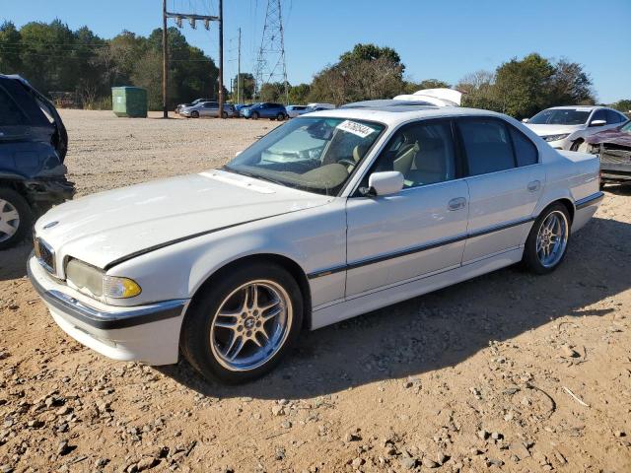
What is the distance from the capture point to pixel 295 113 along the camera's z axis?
138 feet

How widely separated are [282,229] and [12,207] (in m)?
3.78

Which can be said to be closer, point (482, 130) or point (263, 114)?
point (482, 130)

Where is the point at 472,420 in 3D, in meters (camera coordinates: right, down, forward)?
(0.85, 1.00, 2.87)

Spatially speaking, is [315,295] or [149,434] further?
[315,295]

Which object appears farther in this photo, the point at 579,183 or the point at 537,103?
the point at 537,103

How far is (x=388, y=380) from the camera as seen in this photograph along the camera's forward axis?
127 inches

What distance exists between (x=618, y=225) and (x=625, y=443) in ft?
15.9

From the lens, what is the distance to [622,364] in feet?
11.5

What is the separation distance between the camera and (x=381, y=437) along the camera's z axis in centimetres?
271

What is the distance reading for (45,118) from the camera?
19.4 feet

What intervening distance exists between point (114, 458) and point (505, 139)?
3.82 m

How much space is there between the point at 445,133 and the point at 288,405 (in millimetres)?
2413

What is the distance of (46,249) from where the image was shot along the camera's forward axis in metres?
3.19

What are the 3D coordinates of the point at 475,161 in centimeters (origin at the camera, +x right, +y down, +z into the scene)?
(128, -60, 423)

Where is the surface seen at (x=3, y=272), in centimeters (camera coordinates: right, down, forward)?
(-288, 33, 488)

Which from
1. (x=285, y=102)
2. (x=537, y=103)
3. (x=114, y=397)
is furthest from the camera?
(x=285, y=102)

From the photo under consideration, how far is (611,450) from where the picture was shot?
105 inches

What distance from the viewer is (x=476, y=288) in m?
4.72

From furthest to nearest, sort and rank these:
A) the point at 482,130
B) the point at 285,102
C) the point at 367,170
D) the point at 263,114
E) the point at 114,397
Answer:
the point at 285,102, the point at 263,114, the point at 482,130, the point at 367,170, the point at 114,397

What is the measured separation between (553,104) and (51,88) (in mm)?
53975

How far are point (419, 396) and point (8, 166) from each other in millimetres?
4715

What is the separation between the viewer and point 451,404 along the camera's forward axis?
3.00m
